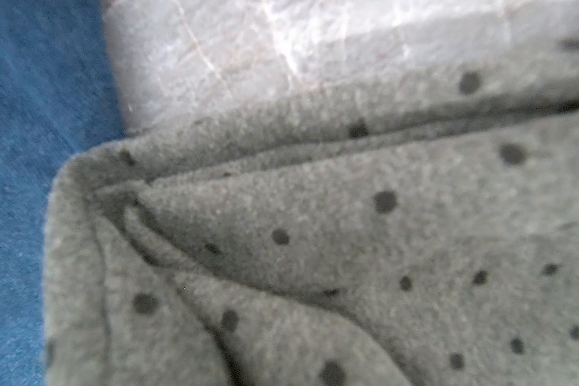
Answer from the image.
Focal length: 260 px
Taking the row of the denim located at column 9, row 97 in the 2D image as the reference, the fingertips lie below it.
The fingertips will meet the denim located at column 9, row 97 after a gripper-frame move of 6.7 centimeters to the left, 8.4 centimeters up and 1.0 centimeters forward.
